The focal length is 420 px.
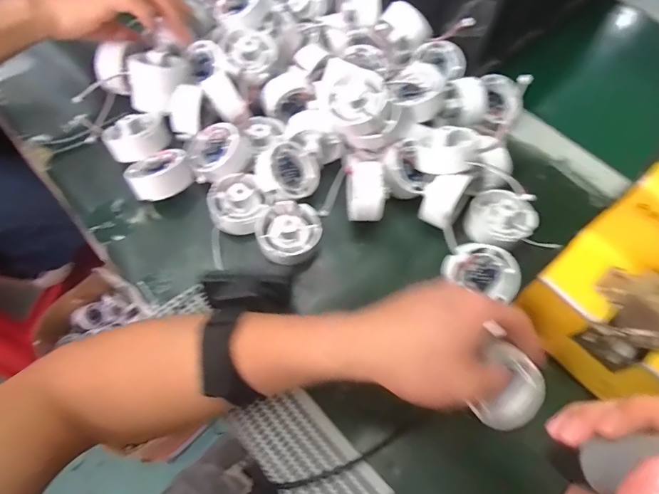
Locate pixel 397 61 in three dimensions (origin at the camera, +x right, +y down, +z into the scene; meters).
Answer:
(0.079, -0.216, 0.490)

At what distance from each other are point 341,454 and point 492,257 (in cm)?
19.5

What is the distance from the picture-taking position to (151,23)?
442mm

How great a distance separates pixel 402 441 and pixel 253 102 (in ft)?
1.129

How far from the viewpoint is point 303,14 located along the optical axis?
0.490 meters

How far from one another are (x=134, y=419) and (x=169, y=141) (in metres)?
0.271

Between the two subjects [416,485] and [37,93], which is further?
[37,93]

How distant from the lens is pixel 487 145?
1.269 ft

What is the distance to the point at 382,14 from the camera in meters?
0.459

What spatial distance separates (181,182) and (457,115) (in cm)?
28.7

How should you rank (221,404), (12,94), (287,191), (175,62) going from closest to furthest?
(221,404) < (287,191) < (175,62) < (12,94)

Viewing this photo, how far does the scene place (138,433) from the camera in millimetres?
288

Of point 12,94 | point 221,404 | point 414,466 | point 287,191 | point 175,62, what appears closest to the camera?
point 221,404

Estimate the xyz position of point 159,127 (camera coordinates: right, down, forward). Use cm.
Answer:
(-16.7, -11.8, 41.6)

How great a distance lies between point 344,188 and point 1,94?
40.9 centimetres

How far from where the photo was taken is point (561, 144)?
472 millimetres

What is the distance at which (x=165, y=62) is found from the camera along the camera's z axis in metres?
0.428

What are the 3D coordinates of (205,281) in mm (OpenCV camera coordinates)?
(-95, 26, 324)

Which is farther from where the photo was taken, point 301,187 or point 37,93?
point 37,93

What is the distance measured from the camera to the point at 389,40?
18.60 inches

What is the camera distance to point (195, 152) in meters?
0.416

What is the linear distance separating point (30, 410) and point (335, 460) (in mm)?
202
